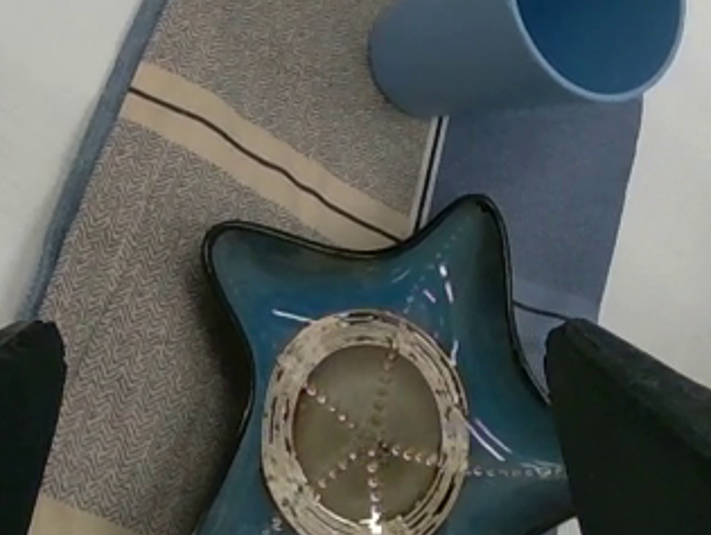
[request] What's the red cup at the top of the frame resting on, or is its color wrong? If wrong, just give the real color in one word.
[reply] Blue
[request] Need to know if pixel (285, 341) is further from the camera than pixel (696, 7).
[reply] No.
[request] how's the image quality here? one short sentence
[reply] Somewhat soft and low-res, but bright enough to make out the main objects.
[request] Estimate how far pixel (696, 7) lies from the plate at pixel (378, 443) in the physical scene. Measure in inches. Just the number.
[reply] 14.8
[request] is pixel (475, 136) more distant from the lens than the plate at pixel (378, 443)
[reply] Yes.
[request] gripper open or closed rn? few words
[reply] open, fingers wide apart
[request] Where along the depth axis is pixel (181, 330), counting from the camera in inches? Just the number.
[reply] 13.2
